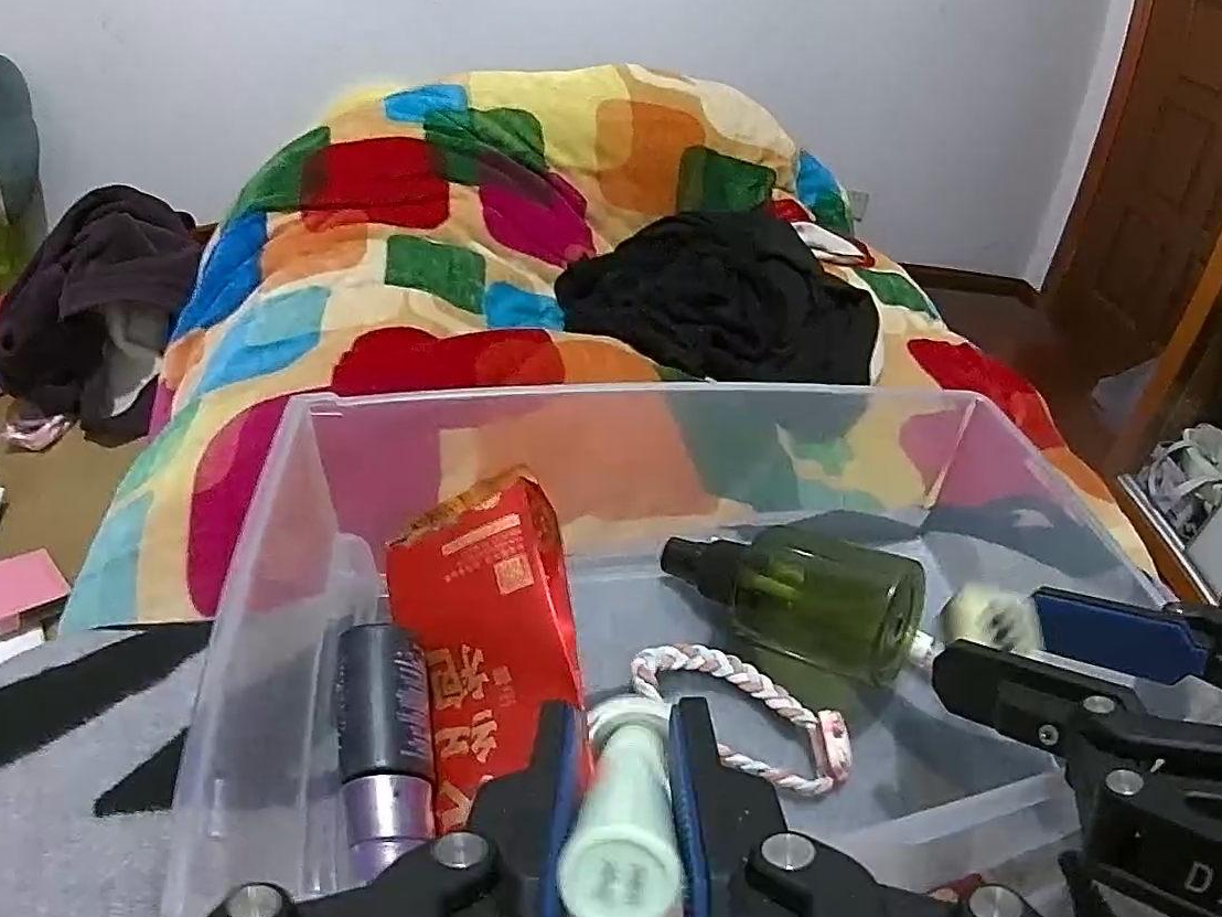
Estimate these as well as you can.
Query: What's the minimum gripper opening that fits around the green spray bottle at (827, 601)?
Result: Maybe 3.9 centimeters.
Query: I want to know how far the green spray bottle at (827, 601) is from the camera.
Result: Estimated at 20.1 centimeters.
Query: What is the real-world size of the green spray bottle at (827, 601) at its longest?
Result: My estimate is 9.0 centimeters.
